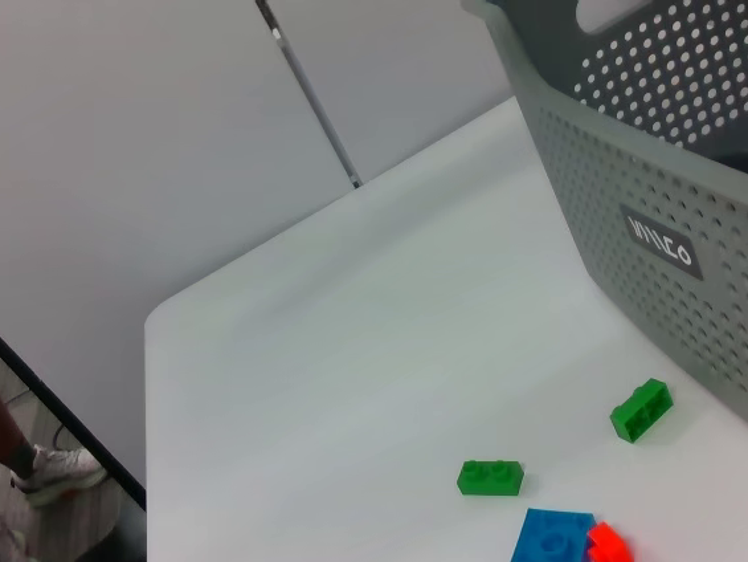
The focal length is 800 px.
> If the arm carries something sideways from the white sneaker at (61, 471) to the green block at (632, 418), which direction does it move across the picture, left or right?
right
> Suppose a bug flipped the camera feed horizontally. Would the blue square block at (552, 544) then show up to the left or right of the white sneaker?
left
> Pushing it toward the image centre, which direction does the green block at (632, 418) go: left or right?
left
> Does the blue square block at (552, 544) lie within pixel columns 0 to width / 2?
no
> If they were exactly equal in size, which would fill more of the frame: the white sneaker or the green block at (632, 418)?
the green block
